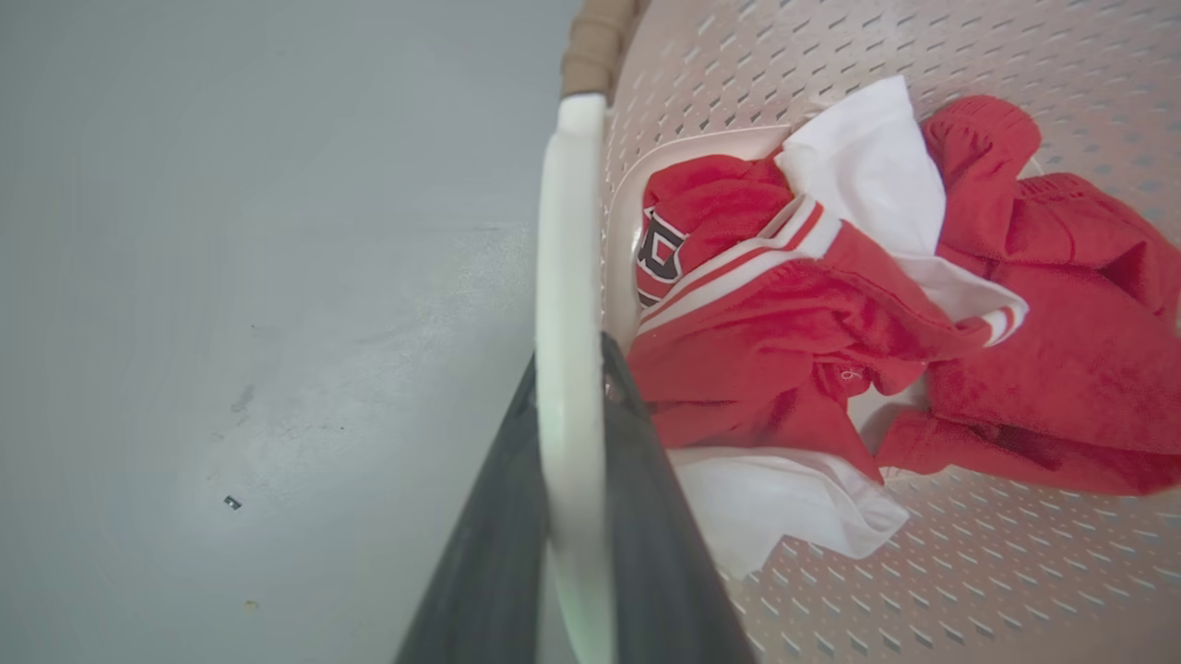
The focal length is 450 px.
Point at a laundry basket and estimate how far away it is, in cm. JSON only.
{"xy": [1027, 573], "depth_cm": 19.0}
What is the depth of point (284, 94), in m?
0.26
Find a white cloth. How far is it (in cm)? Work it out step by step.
Location: (854, 162)
Opposite edges: (832, 106), (945, 313)
Span in the image = √((945 − 832)² + (313 − 106)²) = 236 px
Physical span ≈ 10.4 cm
Depth = focal length × physical span ÷ span in the image = 450 × 10.4 ÷ 236 = 19.8 cm
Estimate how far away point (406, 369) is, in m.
0.27
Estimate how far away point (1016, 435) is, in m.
0.23
